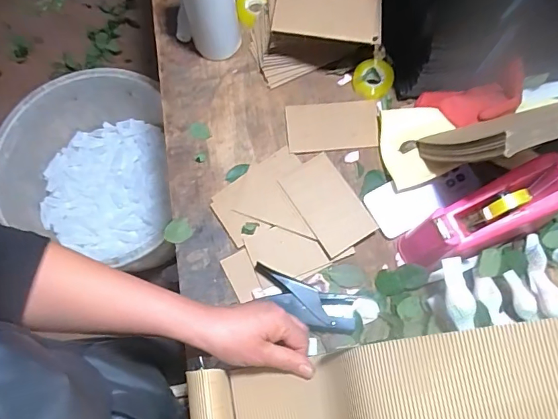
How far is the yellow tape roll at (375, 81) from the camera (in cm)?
66.1
